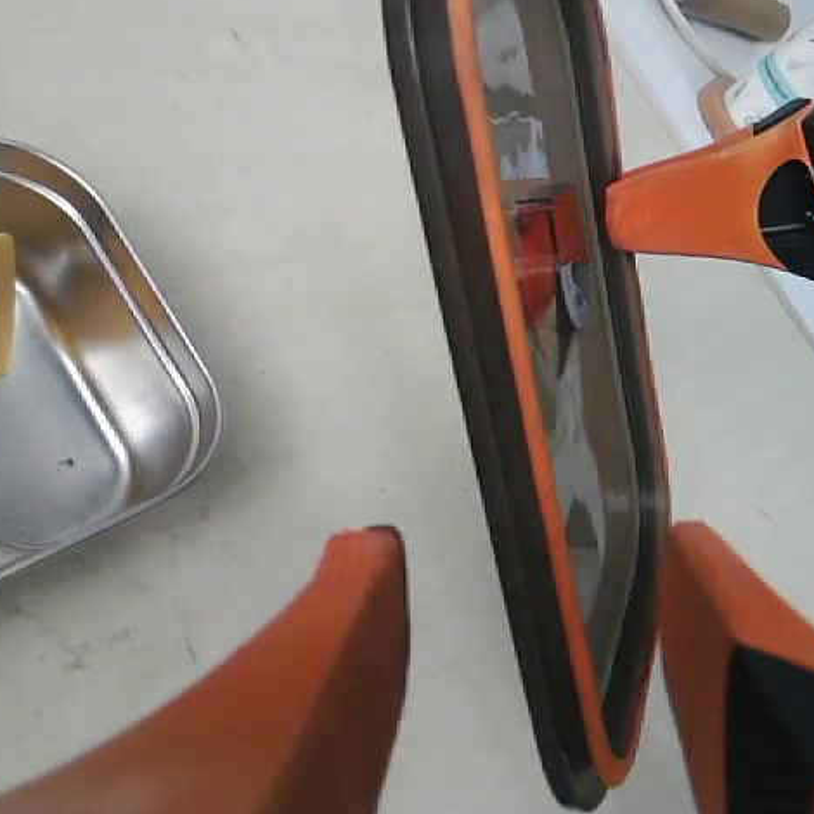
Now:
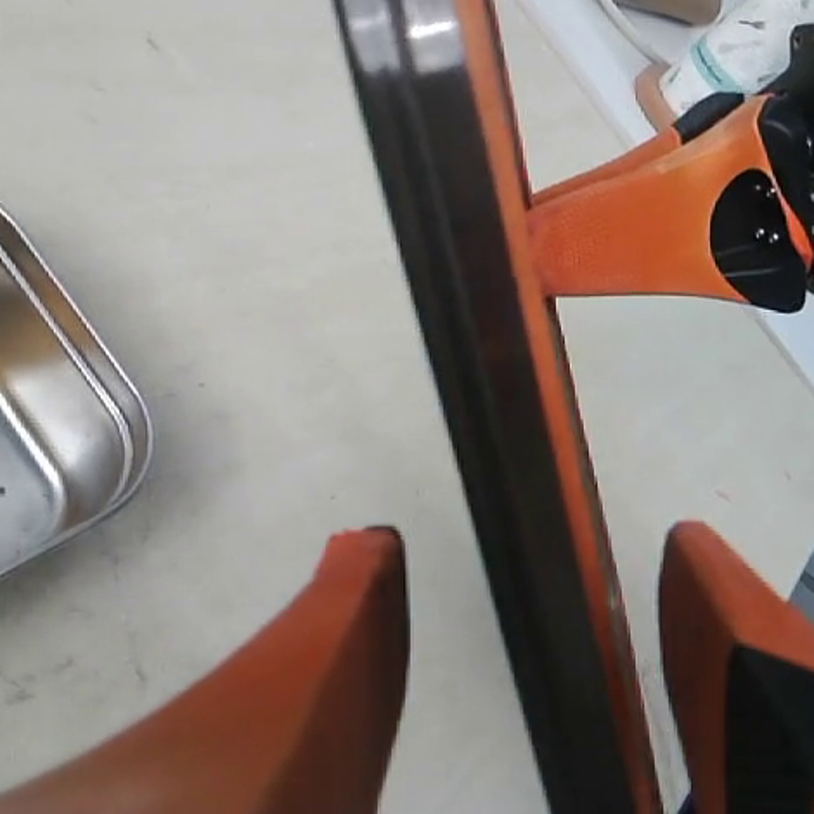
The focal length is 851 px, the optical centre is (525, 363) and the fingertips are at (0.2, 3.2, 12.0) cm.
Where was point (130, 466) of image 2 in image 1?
[197, 447]
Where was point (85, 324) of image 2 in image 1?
[162, 304]
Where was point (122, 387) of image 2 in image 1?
[193, 368]
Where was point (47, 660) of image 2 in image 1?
[104, 631]
